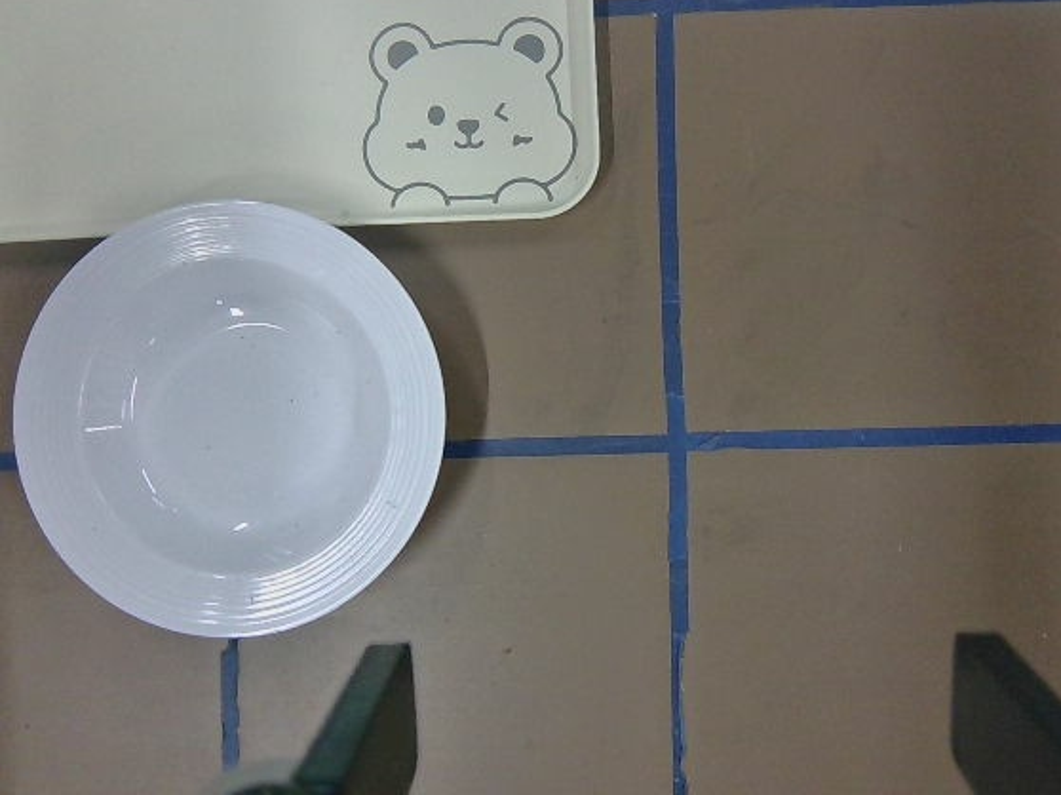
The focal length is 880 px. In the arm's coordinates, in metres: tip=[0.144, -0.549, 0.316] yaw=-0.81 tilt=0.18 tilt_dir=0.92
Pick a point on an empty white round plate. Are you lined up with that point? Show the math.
Empty white round plate: at (67, 436)
Where the gripper would land: (654, 493)
Gap right in the picture ≈ -0.304 m
Gap up in the picture ≈ 0.037 m
Picture right, in the arm's axes = (cos(yaw), sin(yaw)) = (cos(-0.81), sin(-0.81)) = (0.689, -0.724)
Picture up, in the arm's axes = (-sin(yaw), cos(yaw)) = (0.724, 0.689)
Move = gap right × picture right + gap up × picture up = -0.304 × (0.689, -0.724) + 0.037 × (0.724, 0.689) = (-0.183, 0.246) m
New position = tip + move = (0.144, -0.549) + (-0.183, 0.246) = (-0.039, -0.303) m
Length of the move = √((-0.183)² + 0.246²) = 0.307 m
Lined up (within 0.02 m)? 0.307 ≥ 0.02, so no
